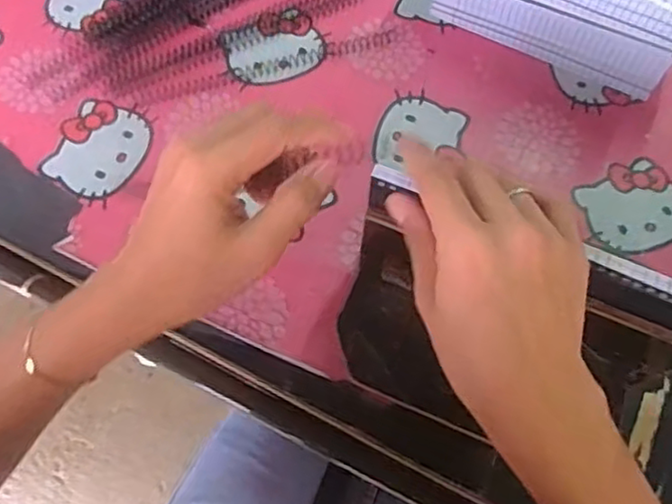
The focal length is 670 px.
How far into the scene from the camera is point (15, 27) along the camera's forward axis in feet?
1.878

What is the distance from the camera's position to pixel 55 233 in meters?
0.505

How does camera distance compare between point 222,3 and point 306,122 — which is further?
point 222,3

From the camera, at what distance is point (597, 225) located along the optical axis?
502mm

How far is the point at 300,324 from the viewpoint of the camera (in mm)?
484

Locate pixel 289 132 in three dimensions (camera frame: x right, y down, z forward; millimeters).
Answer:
(-22, -60, 324)

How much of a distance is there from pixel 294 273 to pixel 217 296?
168mm

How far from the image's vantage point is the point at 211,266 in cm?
32.4

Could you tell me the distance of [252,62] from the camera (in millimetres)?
554

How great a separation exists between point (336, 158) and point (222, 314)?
0.186 metres

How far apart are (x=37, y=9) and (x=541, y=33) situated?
1.447 ft

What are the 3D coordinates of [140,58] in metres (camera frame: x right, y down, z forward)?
(-0.165, -0.167, 0.557)

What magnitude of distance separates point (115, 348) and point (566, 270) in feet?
0.725

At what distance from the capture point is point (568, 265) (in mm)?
309

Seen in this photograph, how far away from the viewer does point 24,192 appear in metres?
0.517

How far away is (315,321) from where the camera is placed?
0.485 metres

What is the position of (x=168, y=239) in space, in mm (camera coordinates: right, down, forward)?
(-78, -8, 319)

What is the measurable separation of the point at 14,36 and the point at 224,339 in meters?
0.327

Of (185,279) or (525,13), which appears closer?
(185,279)

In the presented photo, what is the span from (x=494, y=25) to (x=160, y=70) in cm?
28.8
